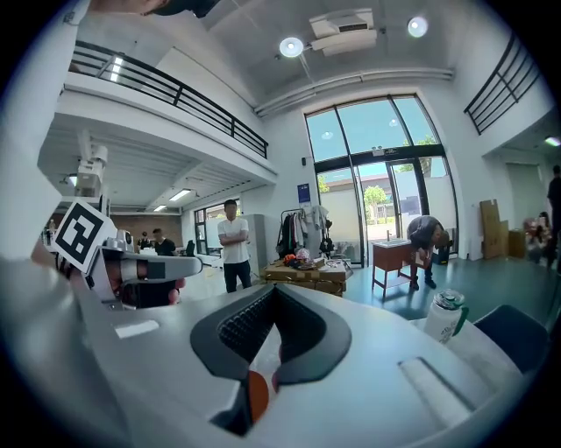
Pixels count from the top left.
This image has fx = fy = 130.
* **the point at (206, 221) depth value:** 508 cm
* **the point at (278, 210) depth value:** 335 cm
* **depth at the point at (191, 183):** 306 cm
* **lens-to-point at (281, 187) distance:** 330 cm
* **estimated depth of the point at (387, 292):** 148 cm
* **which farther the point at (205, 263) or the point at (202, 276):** the point at (205, 263)
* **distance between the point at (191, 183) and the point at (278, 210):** 241 cm
